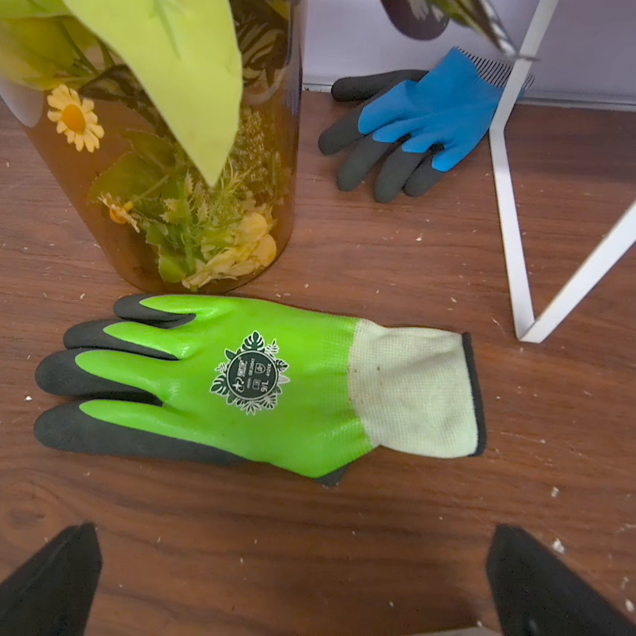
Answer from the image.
**Question:** Left or right: which direction should I push the vase to close its gap with the photo's centre line? Format: JSON
**Answer:** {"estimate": "right"}

**Question:** For an arm entering from the left edge of the camera's view, which of the blue glove at x=426, y=118 or the vase is first in line? Format: JSON
**Answer:** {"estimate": "the vase"}

**Question:** Suppose a lens blur is added that grows stronger with distance from the camera. Which of the vase or the blue glove at x=426, y=118 would be less blurred? Format: JSON
**Answer:** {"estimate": "the vase"}

**Question:** Would a stick that only spans the distance from the camera to the vase be long enough to touch the blue glove at x=426, y=118 from the camera? Format: JSON
**Answer:** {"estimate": "no"}

**Question:** Discarding the one that sits lower in the picture, which of the vase or the green glove at x=255, y=389 is kept? Format: JSON
**Answer:** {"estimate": "the vase"}

